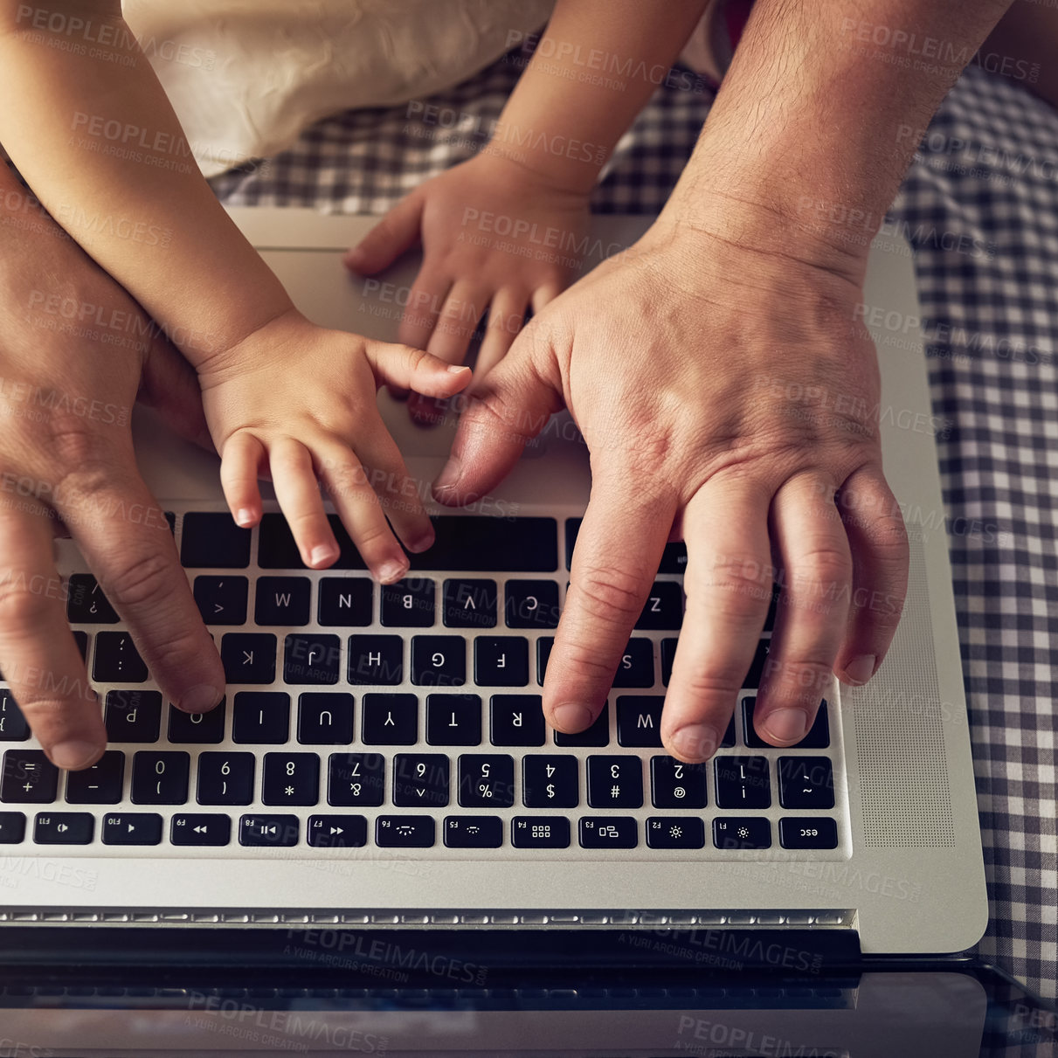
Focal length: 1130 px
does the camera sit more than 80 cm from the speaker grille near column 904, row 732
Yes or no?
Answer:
no
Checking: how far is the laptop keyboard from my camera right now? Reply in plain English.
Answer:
Looking through the camera, the laptop keyboard is about 33.6 cm away.
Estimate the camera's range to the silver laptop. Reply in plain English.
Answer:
Measured from the camera, the silver laptop is 33.5 cm away.
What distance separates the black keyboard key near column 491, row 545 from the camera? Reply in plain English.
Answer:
The depth at the black keyboard key near column 491, row 545 is 35.5 cm.
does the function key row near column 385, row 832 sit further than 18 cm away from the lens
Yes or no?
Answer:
yes
